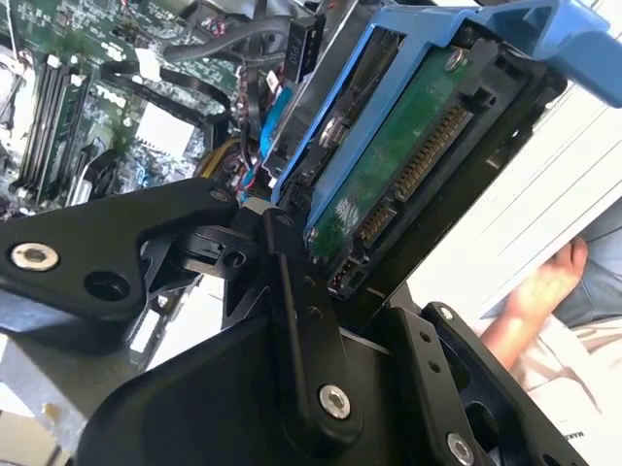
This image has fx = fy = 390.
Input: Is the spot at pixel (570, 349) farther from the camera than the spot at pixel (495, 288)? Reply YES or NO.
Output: YES
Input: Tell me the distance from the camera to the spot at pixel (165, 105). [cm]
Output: The camera is 19.2 cm from the spot at pixel (165, 105).
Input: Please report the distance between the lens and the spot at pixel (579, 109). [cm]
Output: 37.0 cm.
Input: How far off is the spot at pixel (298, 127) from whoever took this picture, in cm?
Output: I'd estimate 23.0 cm.
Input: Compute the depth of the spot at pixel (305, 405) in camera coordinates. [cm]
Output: About 6.1 cm from the camera.
